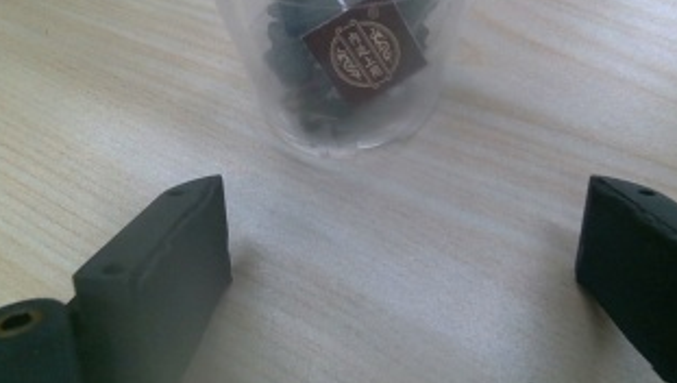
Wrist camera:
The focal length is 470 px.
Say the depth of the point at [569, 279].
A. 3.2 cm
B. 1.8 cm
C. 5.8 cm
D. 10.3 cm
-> D
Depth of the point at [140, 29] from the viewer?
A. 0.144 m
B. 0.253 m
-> A
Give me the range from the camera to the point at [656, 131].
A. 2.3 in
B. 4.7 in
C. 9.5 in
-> B
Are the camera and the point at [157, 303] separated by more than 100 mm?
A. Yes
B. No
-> B
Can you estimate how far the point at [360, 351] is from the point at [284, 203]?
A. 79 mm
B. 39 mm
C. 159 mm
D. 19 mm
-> B
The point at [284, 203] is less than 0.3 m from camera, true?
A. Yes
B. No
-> A
